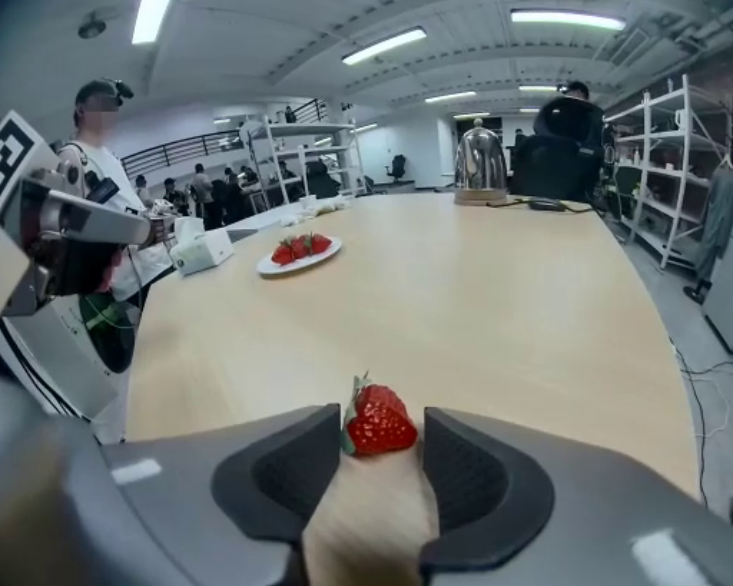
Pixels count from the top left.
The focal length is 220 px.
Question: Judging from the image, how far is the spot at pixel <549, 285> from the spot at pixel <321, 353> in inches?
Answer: About 9.0 inches

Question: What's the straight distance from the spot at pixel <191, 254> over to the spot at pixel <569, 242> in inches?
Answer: About 30.5 inches

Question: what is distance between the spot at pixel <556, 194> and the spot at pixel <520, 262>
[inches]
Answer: About 30.3 inches

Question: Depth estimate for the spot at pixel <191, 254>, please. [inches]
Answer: About 18.1 inches

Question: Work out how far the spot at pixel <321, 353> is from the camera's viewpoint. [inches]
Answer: About 6.6 inches

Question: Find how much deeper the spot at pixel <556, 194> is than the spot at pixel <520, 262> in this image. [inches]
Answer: About 15.9 inches

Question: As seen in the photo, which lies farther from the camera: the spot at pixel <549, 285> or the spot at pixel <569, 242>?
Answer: The spot at pixel <569, 242>

